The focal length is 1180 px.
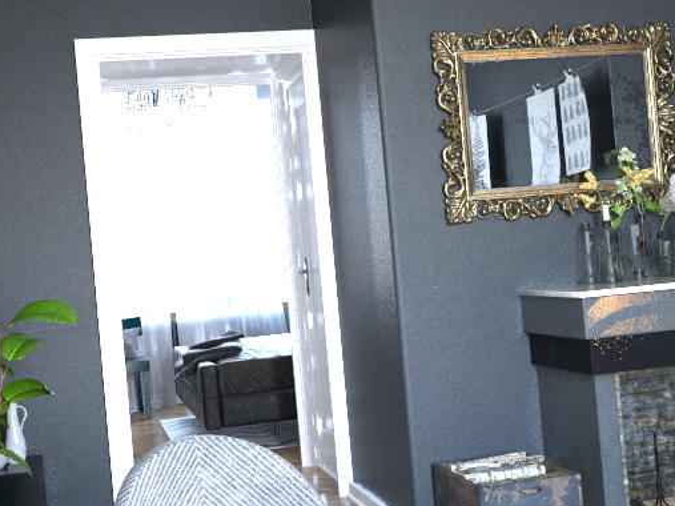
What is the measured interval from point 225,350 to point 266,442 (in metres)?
0.65

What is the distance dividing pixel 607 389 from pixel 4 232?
2833 mm

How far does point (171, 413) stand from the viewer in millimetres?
9661

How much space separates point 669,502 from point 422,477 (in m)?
0.95

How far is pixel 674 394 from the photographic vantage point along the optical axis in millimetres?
4864

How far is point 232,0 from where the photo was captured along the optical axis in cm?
569

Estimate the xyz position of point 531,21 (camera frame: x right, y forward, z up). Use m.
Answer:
(0.79, 4.81, 0.94)

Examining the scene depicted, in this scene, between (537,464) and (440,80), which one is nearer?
(537,464)

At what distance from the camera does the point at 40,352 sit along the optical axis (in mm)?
5465

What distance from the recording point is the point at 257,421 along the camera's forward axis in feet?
24.3

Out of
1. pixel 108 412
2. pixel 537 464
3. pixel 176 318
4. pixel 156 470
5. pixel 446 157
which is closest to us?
pixel 156 470

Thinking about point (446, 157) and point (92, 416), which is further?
point (92, 416)

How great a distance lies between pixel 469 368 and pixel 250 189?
576 cm

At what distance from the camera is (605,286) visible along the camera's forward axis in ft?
14.4

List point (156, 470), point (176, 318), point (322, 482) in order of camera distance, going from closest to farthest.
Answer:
point (156, 470) < point (322, 482) < point (176, 318)

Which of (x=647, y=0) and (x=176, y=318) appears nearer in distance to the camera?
(x=647, y=0)

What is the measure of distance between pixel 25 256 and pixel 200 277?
4693 mm

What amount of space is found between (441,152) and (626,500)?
1.50 metres

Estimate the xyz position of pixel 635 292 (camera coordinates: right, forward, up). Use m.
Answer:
(1.07, 4.22, -0.14)

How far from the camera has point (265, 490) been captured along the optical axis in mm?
2553

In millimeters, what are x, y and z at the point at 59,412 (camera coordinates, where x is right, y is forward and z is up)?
(-1285, 5475, -735)

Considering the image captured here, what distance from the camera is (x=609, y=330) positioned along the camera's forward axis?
420 cm

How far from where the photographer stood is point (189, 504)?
2505mm
